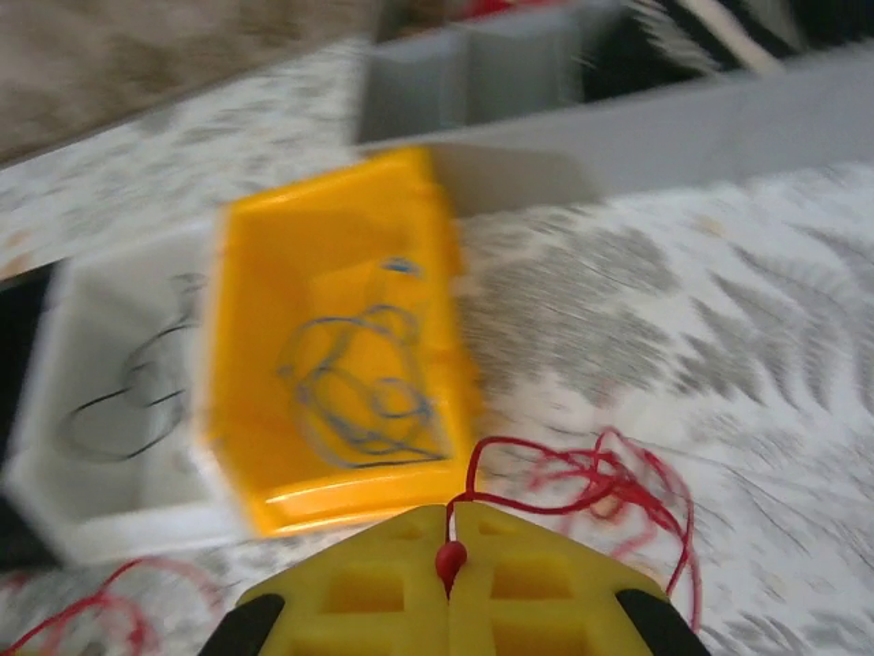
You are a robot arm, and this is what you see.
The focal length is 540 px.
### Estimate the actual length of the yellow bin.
17.9 cm

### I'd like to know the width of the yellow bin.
12.3 cm

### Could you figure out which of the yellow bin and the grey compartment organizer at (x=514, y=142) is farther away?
The yellow bin

